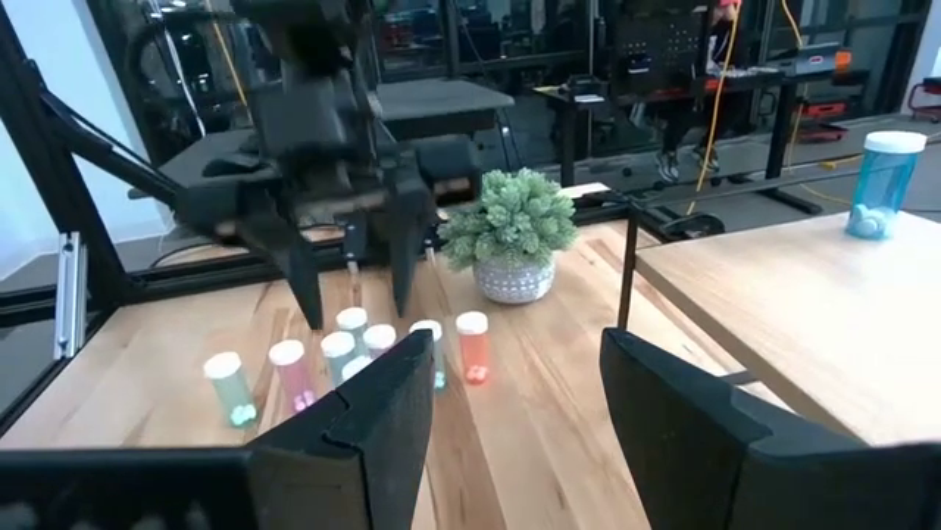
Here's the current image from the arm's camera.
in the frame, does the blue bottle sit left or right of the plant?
right

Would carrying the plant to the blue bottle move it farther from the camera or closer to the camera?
closer

